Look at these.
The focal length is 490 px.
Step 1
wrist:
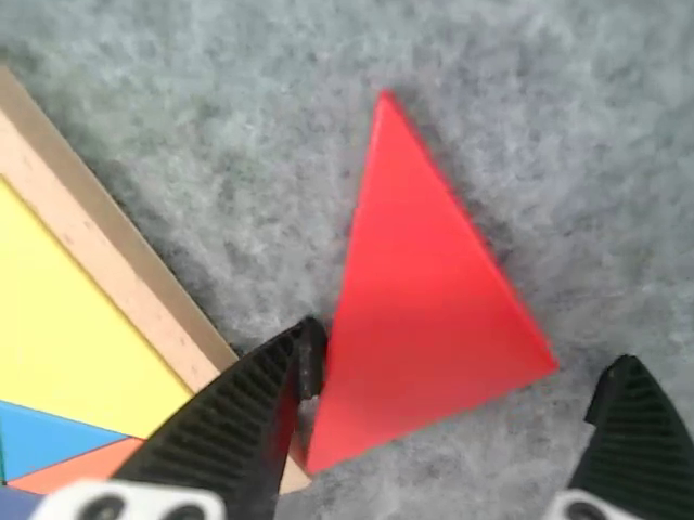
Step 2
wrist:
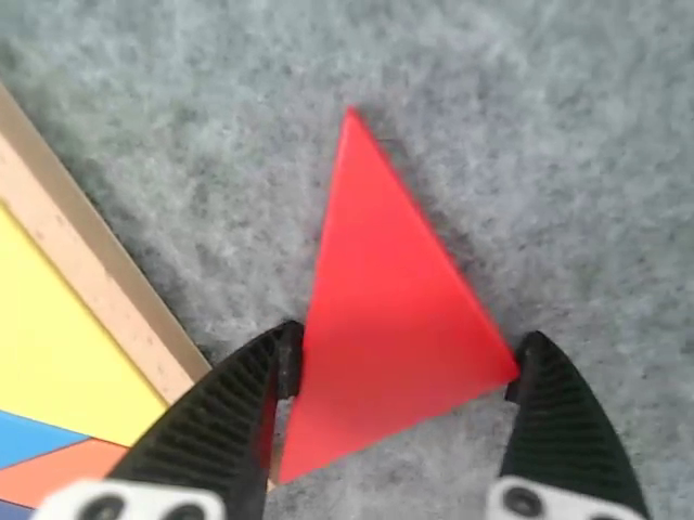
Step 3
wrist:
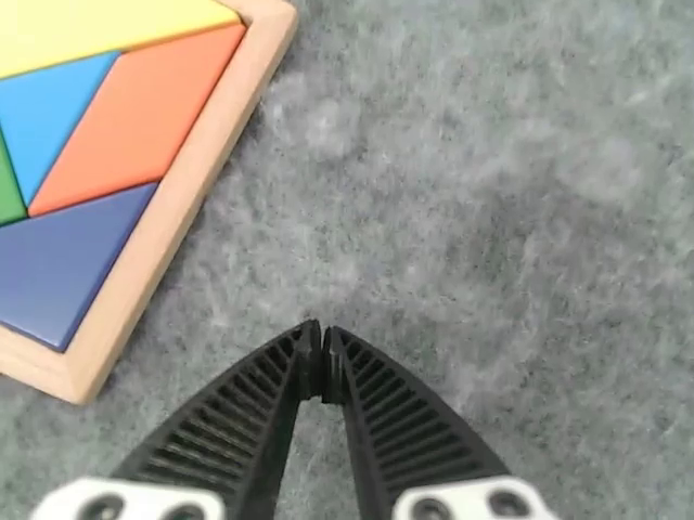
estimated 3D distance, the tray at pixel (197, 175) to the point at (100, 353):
5.4 cm
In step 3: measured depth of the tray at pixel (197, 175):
13.6 cm
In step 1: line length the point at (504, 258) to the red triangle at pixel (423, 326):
2.2 cm
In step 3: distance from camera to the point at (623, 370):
14.7 cm
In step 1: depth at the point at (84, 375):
11.3 cm
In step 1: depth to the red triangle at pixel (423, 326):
10.3 cm
